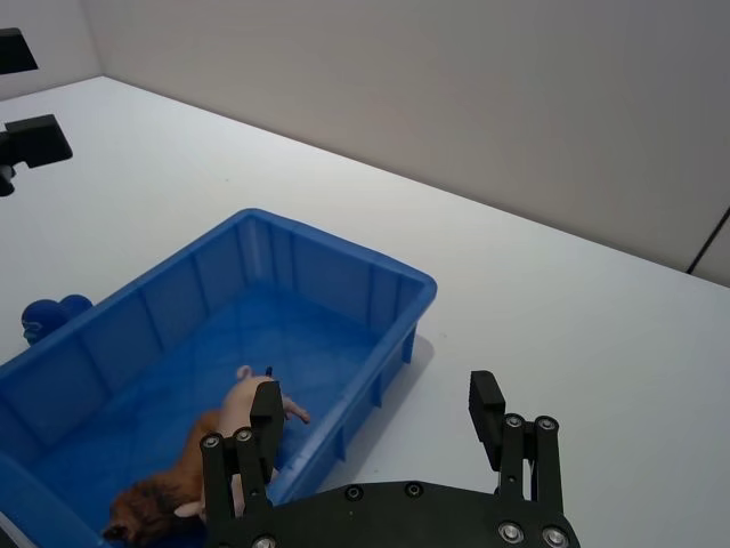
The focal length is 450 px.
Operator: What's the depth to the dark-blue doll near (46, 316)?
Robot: 32.0 centimetres.
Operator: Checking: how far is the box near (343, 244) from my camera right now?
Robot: 35.0 centimetres.
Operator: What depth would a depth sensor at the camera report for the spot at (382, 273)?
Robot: 33.7 centimetres.
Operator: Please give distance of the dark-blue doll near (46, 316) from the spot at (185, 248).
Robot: 10.8 centimetres.
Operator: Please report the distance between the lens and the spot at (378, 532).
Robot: 10.2 centimetres.
